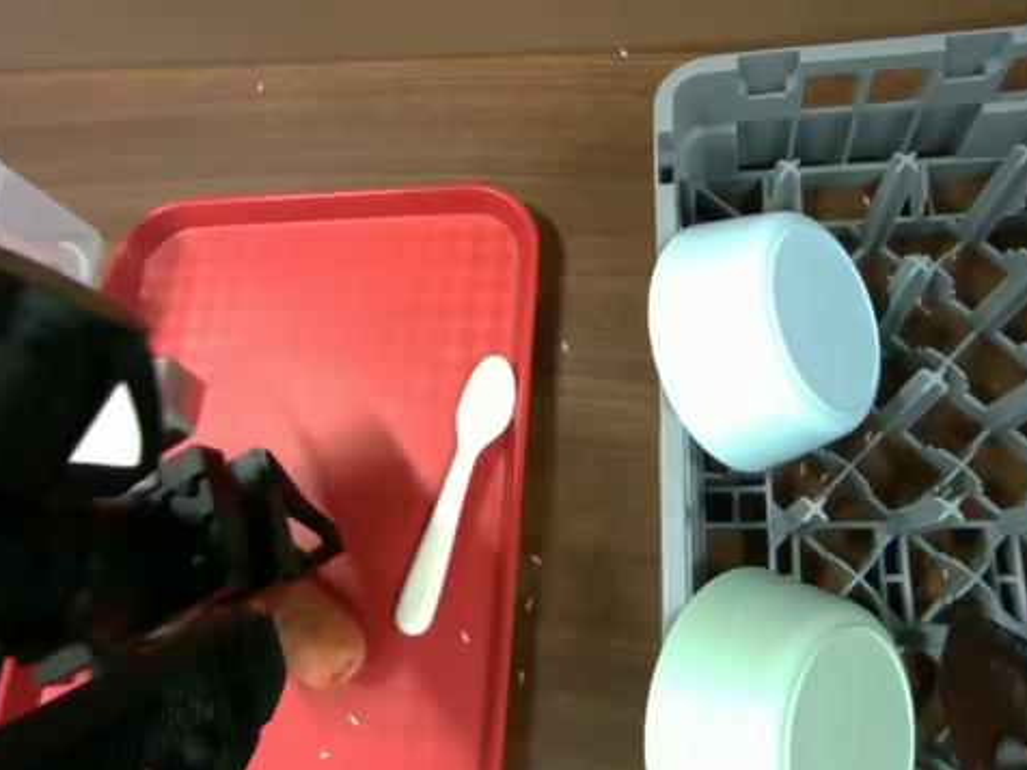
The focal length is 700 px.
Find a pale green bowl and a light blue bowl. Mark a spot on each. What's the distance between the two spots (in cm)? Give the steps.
Pale green bowl: at (784, 680), depth ≈ 23.4 cm
Light blue bowl: at (767, 333), depth ≈ 26.8 cm
Gap across the image ≈ 11.9 cm
Depth gap = 26.8 − 23.4 = 3.4 cm
Total distance = √(gap across the image² + depth gap²) = √(11.9² + 3.4²) = 12.4 cm
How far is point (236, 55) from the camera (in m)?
0.510
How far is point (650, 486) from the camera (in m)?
0.386
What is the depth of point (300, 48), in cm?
49.8
